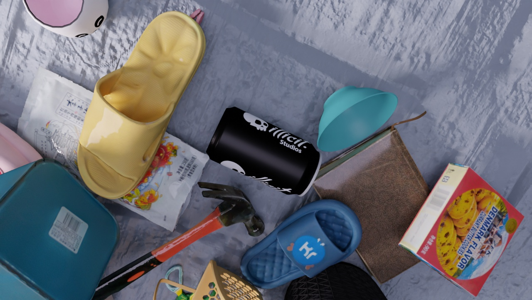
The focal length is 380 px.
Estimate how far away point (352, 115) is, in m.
0.498
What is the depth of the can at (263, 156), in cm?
53.0
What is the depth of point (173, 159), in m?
0.519
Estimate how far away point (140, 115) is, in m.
0.443
